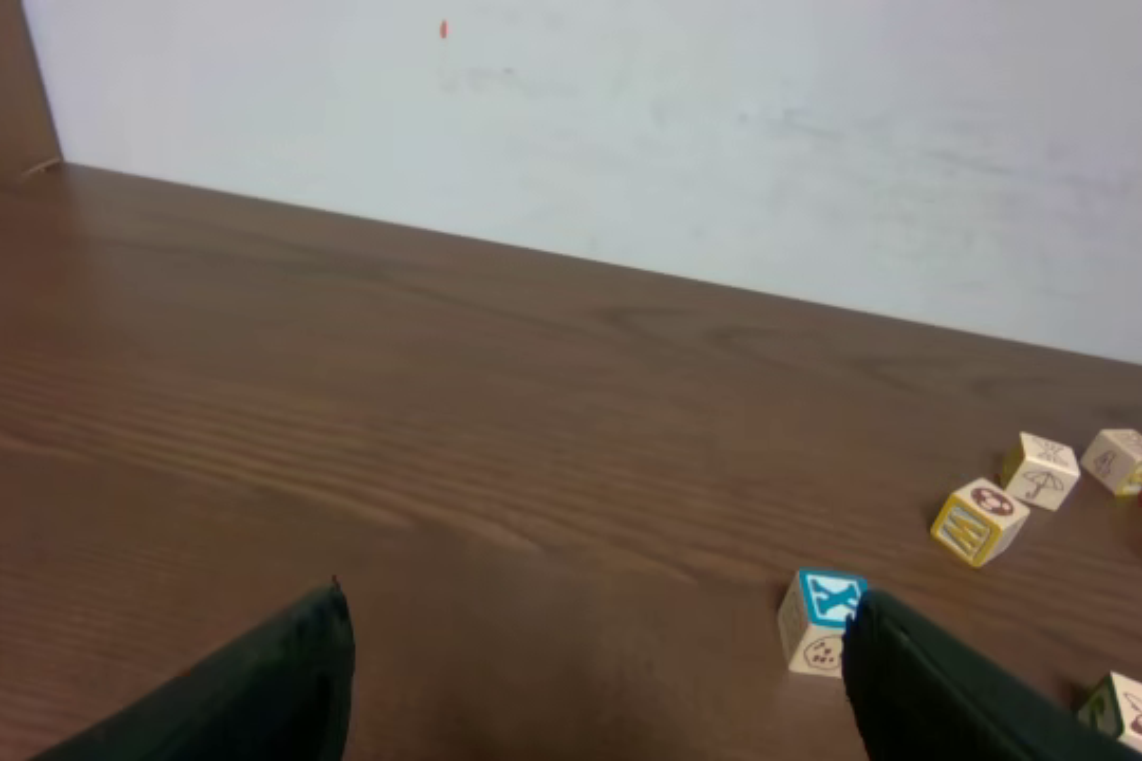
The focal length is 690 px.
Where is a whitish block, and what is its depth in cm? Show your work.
Pixel: (823, 595)
Opposite edges: (801, 671), (831, 571)
Span in the image = sqrt((831 - 801)**2 + (671 - 571)**2) = 104 px
Real span ~ 4.2 cm
Depth = focal length * real span / span in the image = 690 * 4.2 / 104 = 27.9 cm
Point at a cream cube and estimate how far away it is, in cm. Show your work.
Pixel: (1041, 474)
Opposite edges: (1030, 504), (1051, 441)
Span in the image = sqrt((1051 - 1030)**2 + (504 - 441)**2) = 66 px
Real span ~ 3.9 cm
Depth = focal length * real span / span in the image = 690 * 3.9 / 66 = 40.8 cm
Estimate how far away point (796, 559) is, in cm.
34.1
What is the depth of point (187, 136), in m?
0.602
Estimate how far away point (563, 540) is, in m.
0.329
